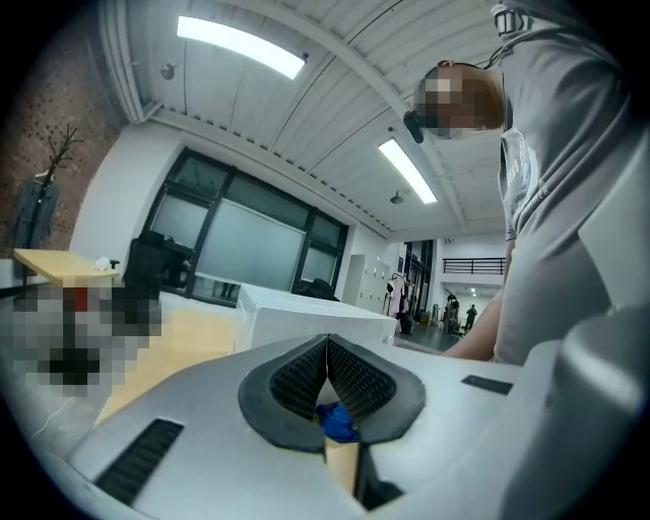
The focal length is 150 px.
nearer of pixel (352, 217) and pixel (279, 128) = pixel (279, 128)
pixel (329, 199) camera distance = 293 cm
pixel (373, 303) depth value = 307 cm
pixel (353, 248)/pixel (438, 278) farther from lens = pixel (438, 278)
